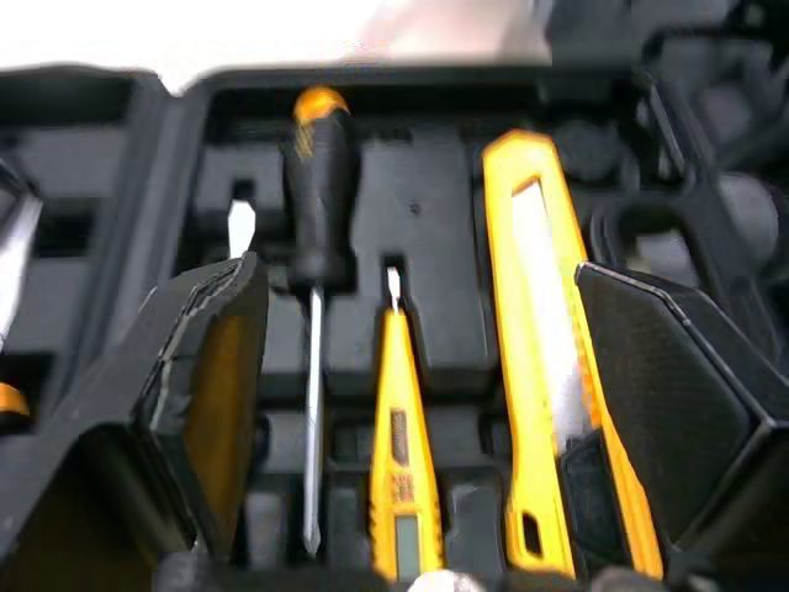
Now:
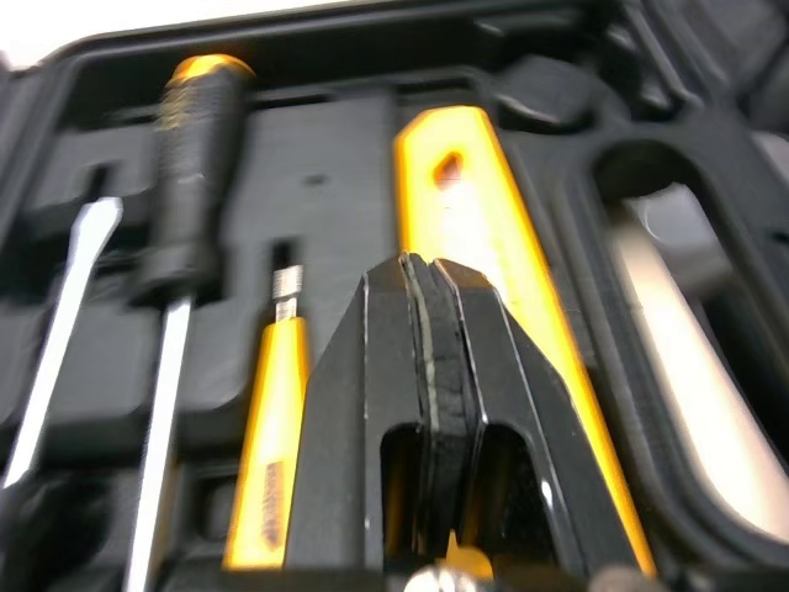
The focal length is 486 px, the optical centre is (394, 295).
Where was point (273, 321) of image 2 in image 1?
[390, 313]
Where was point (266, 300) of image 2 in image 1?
[382, 295]
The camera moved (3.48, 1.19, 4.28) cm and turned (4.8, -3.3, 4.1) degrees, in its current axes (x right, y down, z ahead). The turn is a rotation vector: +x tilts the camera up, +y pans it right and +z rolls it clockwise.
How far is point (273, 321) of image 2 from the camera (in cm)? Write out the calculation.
Same point in image 1: (390, 313)
Lens distortion: small
Corrected for the turn = (390, 313) rotated by (-4.8, 3.3, -4.1) degrees = (421, 353)
Parallax in x = 421 - 273 = 148 px
Pixels from centre = 421 - 394 = 27 px
Depth = (focal length * move right - pixels from centre * move ahead) / parallax = (486 * 3.48 - 27 * 4.28) / 148 = (1691.28 - 115.56) / 148 = 1575.72 / 148 = 10.6 cm
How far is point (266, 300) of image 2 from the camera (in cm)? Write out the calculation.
Same point in image 1: (382, 295)
Lens distortion: small
Corrected for the turn = (382, 295) rotated by (-4.8, 3.3, -4.1) degrees = (411, 336)
Parallax in x = 411 - 266 = 145 px
Pixels from centre = 411 - 394 = 17 px
Depth = (focal length * move right - pixels from centre * move ahead) / parallax = (486 * 3.48 - 17 * 4.28) / 145 = (1691.28 - 72.76) / 145 = 1618.52 / 145 = 11.2 cm
